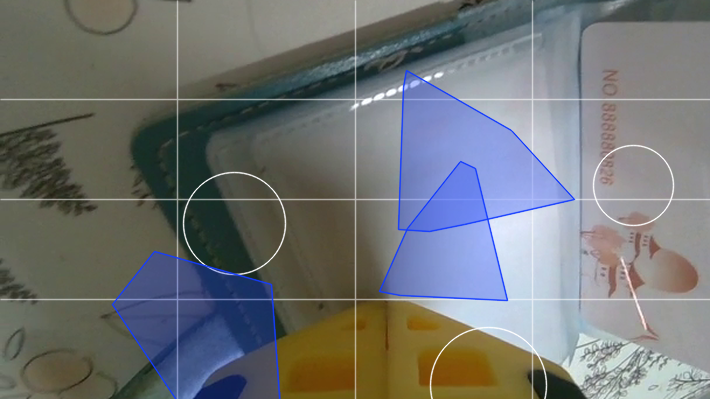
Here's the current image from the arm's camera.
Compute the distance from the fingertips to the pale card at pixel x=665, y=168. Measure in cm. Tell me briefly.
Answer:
Approximately 6.3 cm.
